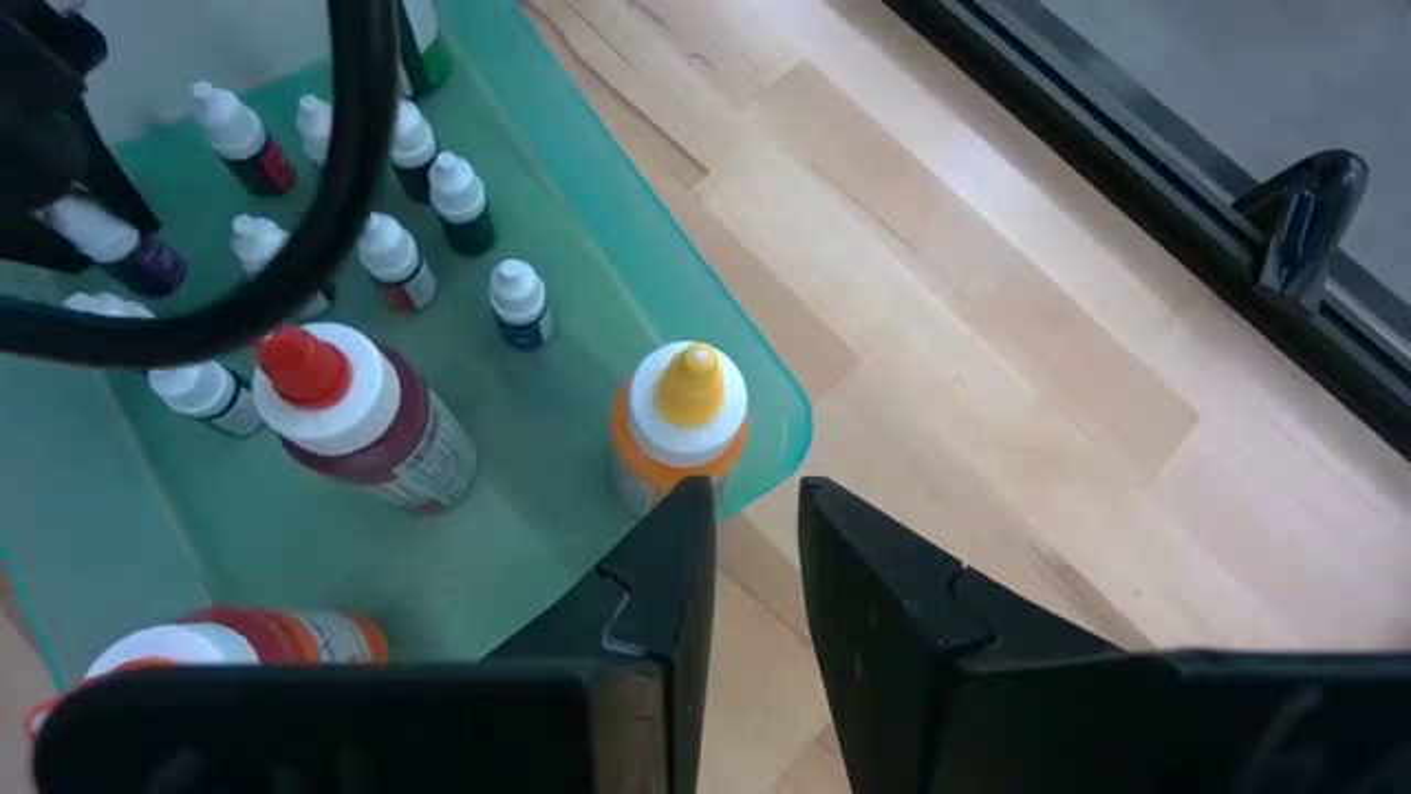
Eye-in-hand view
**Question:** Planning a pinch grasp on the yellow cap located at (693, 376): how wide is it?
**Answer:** approx. 14 millimeters

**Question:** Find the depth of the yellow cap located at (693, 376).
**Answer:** approx. 145 millimeters

